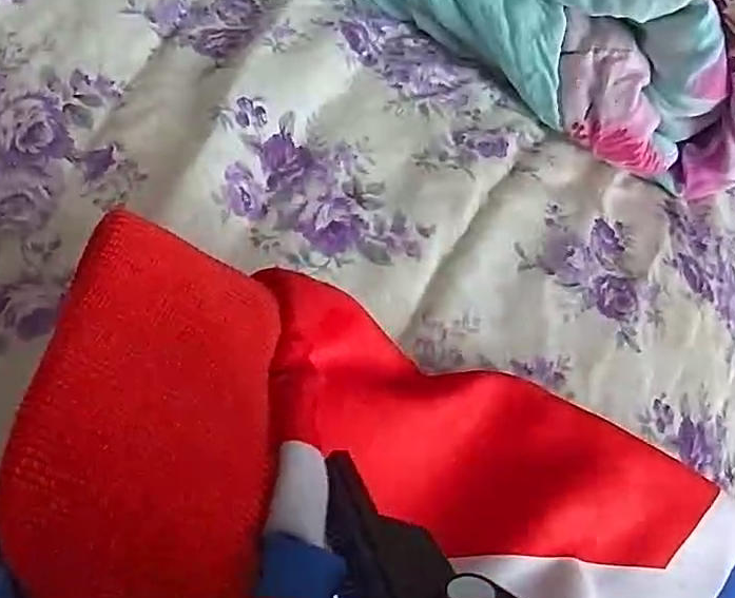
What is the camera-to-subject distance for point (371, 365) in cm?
14.9

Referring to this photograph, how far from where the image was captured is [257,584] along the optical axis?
0.092m

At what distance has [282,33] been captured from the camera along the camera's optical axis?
21.1 centimetres

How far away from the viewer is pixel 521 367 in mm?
181

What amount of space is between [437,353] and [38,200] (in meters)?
0.112

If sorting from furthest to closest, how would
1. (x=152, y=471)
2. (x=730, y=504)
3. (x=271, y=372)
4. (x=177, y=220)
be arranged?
1. (x=730, y=504)
2. (x=177, y=220)
3. (x=271, y=372)
4. (x=152, y=471)

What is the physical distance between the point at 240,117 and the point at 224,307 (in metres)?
0.085

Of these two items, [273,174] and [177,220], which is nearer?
[177,220]

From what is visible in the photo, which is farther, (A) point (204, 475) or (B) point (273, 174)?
(B) point (273, 174)

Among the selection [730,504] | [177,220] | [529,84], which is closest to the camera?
[177,220]

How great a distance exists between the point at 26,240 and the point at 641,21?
0.225 metres

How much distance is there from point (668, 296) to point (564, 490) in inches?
4.04

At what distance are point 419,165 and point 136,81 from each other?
9.2 centimetres

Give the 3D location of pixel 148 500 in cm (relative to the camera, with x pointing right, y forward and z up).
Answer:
(-3.3, 9.3, -3.1)

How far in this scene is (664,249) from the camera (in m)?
0.234

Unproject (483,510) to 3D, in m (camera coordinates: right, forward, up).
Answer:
(0.030, 0.149, -0.049)

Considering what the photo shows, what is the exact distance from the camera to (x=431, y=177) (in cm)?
20.5

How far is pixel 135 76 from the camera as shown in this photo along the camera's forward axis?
0.179m

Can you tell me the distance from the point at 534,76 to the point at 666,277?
89 mm

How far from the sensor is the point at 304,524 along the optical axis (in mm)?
100

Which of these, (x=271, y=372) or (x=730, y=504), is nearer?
(x=271, y=372)

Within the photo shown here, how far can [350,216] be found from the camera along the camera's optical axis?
0.185m

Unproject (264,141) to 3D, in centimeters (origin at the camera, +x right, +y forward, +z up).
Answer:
(-2.9, 18.4, 4.6)
